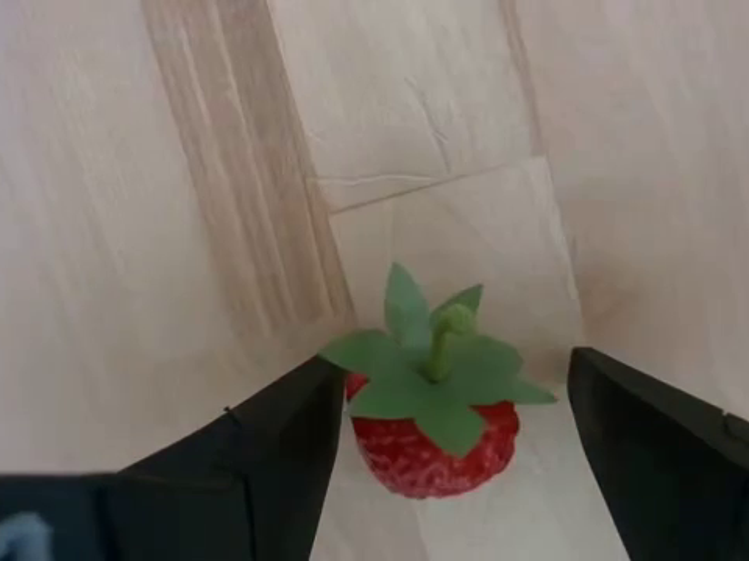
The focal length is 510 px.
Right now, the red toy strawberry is 2.0cm from the gripper tips.
